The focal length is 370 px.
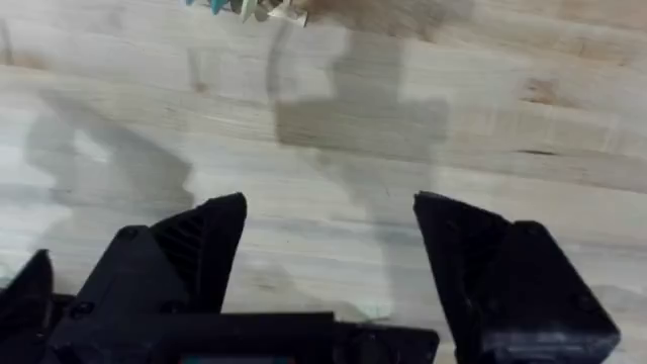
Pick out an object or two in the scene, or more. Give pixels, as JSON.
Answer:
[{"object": "rack", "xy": [248, 8]}]

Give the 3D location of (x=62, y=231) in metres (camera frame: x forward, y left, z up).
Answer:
(0.457, 0.329, -0.067)

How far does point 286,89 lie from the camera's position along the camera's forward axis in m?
0.42

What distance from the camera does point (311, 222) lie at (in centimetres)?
47.0

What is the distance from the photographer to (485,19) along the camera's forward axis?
0.40 m

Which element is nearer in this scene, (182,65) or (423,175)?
(182,65)

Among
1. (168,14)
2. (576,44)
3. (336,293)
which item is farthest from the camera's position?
(336,293)

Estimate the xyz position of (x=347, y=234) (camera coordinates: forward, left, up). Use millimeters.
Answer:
(477, -25, -74)

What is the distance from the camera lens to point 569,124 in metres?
0.44

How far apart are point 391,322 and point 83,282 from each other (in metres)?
0.42

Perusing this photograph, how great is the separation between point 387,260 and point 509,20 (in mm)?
318

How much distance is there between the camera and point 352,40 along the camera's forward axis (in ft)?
1.32

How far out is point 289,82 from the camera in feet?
1.36

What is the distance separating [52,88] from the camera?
40.4 centimetres

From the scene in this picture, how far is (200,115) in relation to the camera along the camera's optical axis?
421mm

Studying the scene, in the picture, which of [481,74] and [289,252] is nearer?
[481,74]

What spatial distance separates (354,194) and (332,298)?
155 millimetres

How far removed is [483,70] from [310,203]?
10.01 inches
